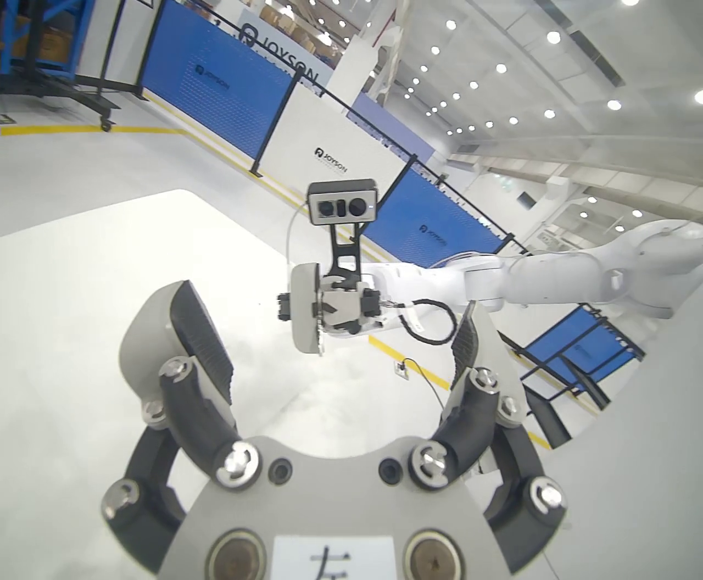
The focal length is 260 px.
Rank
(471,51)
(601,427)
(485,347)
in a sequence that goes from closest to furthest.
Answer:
(485,347) → (601,427) → (471,51)

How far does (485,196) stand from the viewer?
568.3cm

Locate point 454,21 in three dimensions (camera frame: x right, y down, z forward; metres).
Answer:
(1.879, -4.492, 4.047)

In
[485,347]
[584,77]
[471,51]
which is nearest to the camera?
[485,347]

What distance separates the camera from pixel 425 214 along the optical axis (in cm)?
298.0

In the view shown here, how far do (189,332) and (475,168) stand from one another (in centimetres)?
717.8

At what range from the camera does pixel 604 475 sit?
0.27 m

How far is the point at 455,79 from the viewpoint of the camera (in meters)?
5.34

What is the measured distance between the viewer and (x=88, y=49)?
1922mm

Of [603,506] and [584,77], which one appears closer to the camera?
[603,506]

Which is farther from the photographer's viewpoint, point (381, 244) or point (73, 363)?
point (381, 244)

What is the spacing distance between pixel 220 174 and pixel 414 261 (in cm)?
233.5

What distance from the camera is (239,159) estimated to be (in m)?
2.91

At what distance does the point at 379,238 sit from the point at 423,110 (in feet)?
15.66

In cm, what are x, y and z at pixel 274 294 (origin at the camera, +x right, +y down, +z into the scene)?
(-14.4, 0.9, 56.4)

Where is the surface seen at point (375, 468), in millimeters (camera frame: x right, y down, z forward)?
(8, 42, 60)

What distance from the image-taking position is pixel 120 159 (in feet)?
5.48

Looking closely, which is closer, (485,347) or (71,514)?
(485,347)

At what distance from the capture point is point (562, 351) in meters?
1.75

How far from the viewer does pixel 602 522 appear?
24.2cm

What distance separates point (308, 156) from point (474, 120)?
5286 millimetres

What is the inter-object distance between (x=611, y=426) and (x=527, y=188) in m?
6.75

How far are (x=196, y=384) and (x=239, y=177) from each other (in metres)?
3.01
